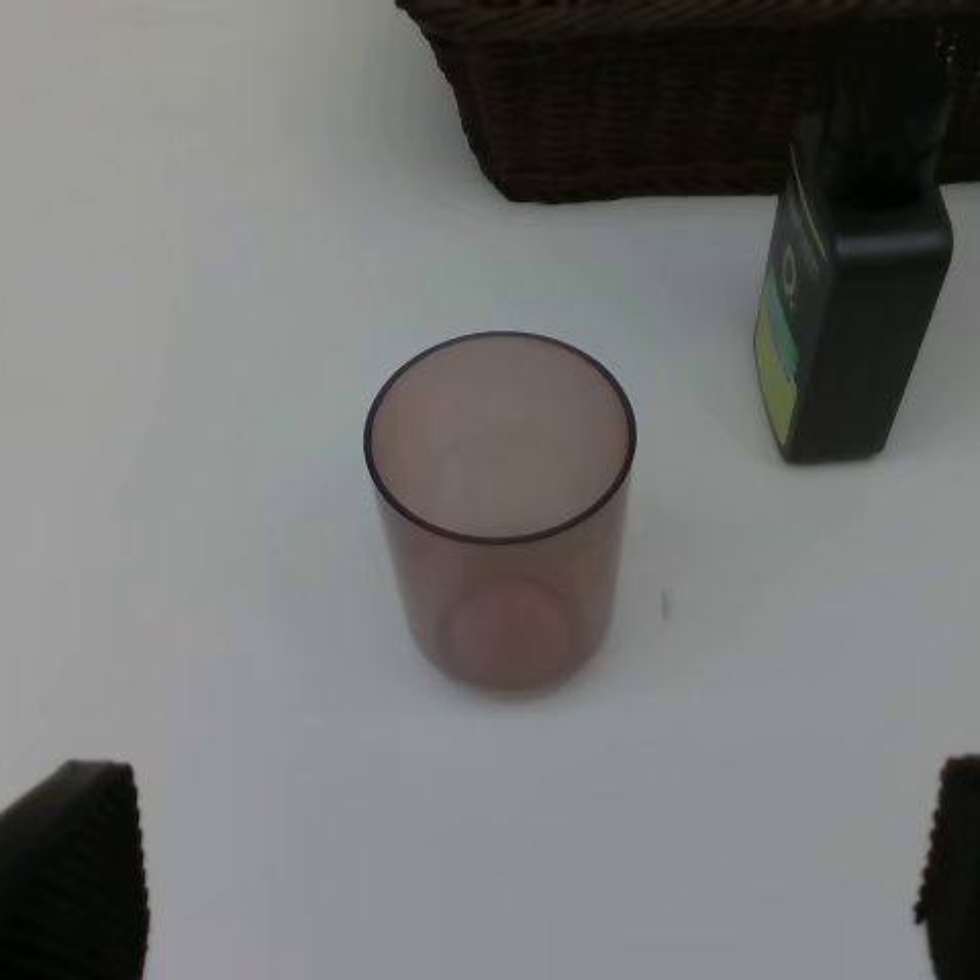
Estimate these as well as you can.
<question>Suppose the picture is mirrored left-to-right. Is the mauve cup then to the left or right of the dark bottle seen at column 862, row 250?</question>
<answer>right</answer>
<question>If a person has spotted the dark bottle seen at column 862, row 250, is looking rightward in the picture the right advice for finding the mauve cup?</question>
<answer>no</answer>
